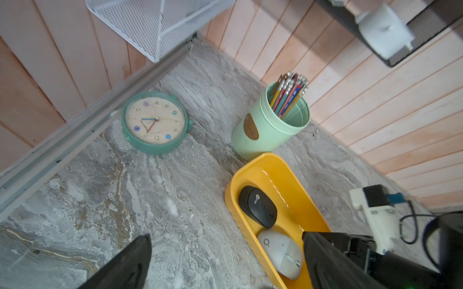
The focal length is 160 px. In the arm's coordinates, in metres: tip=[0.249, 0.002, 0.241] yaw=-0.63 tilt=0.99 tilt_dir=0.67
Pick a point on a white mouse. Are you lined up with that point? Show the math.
White mouse: pixel (282, 249)
Going straight down, the gripper lands at: (178, 236)
Offset right in the image ~ 0.191 m
Offset up in the image ~ -0.022 m
Image right, in the arm's axes = (cos(yaw), sin(yaw)) = (cos(-0.63), sin(-0.63)) = (0.808, -0.589)
Image up, in the arm's axes = (-sin(yaw), cos(yaw)) = (0.589, 0.808)
Move = offset right * image right + offset up * image up = 0.191 * (0.808, -0.589) + (-0.022) * (0.589, 0.808) = (0.141, -0.130) m
Goal = tip + move = (0.249, 0.002) + (0.141, -0.130) = (0.390, -0.128) m
Length of the move = sqrt(0.141**2 + (-0.130)**2) = 0.192 m
Lined up (within 0.02 m)? 0.192 >= 0.02, so no
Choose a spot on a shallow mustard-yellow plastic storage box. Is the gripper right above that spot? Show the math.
Shallow mustard-yellow plastic storage box: pixel (267, 174)
Going straight down, the gripper lands at: (178, 236)
Offset right in the image ~ 0.201 m
Offset up in the image ~ 0.129 m
Image right, in the arm's axes = (cos(yaw), sin(yaw)) = (cos(-0.63), sin(-0.63)) = (0.808, -0.589)
Image up, in the arm's axes = (-sin(yaw), cos(yaw)) = (0.589, 0.808)
Move = offset right * image right + offset up * image up = 0.201 * (0.808, -0.589) + 0.129 * (0.589, 0.808) = (0.238, -0.014) m
Goal = tip + move = (0.249, 0.002) + (0.238, -0.014) = (0.487, -0.012) m
Length of the move = sqrt(0.238**2 + (-0.014)**2) = 0.238 m
Lined up (within 0.02 m)? 0.238 >= 0.02, so no
